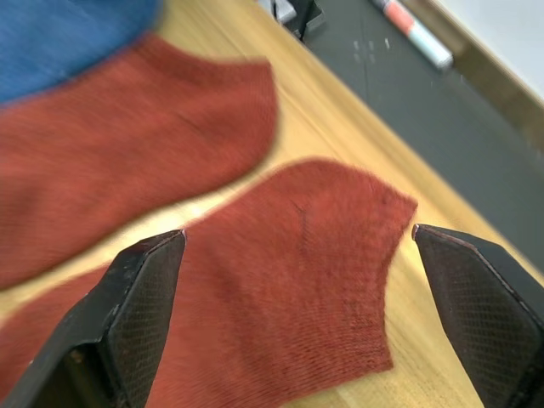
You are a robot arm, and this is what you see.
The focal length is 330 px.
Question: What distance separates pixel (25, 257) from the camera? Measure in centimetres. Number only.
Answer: 17

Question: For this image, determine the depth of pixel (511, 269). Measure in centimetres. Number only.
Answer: 7

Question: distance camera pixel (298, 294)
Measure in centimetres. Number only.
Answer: 17

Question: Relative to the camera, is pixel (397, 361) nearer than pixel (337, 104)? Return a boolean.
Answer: True

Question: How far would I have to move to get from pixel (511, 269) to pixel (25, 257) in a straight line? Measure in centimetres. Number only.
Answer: 20

